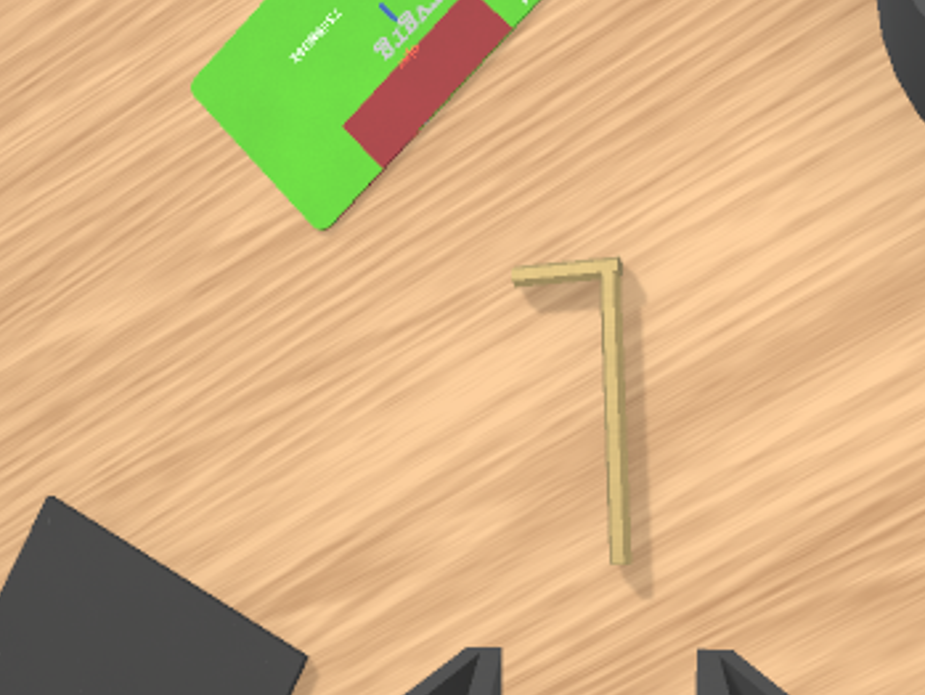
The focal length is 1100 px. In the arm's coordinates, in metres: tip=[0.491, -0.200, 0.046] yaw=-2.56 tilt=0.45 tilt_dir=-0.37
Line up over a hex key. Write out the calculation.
Hex key: pixel (613, 380)
Spot straight below the gripper: (733, 596)
Offset right in the image ≈ -0.024 m
Offset up in the image ≈ 0.041 m
Image right, in the arm's axes = (cos(yaw), sin(yaw)) = (cos(-2.56), sin(-2.56)) = (-0.836, -0.549)
Image up, in the arm's axes = (-sin(yaw), cos(yaw)) = (0.549, -0.836)
Move = offset right × image right + offset up × image up = -0.024 × (-0.836, -0.549) + 0.041 × (0.549, -0.836) = (0.043, -0.021) m
Goal = tip + move = (0.491, -0.200) + (0.043, -0.021) = (0.534, -0.221) m
Distance to move = √(0.043² + (-0.021)²) = 0.048 m
Lined up before moving (within 0.02 m)? 0.048 ≥ 0.02, so no
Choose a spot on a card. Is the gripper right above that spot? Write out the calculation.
Card: pixel (382, 22)
Spot straight below the gripper: (733, 596)
Offset right in the image ≈ -0.079 m
Offset up in the image ≈ 0.124 m
Image right, in the arm's axes = (cos(yaw), sin(yaw)) = (cos(-2.56), sin(-2.56)) = (-0.836, -0.549)
Image up, in the arm's axes = (-sin(yaw), cos(yaw)) = (0.549, -0.836)
Move = offset right × image right + offset up × image up = -0.079 × (-0.836, -0.549) + 0.124 × (0.549, -0.836) = (0.134, -0.060) m
Goal = tip + move = (0.491, -0.200) + (0.134, -0.060) = (0.625, -0.260) m
Distance to move = √(0.134² + (-0.060)²) = 0.147 m
Lined up (within 0.02 m)? 0.147 ≥ 0.02, so no
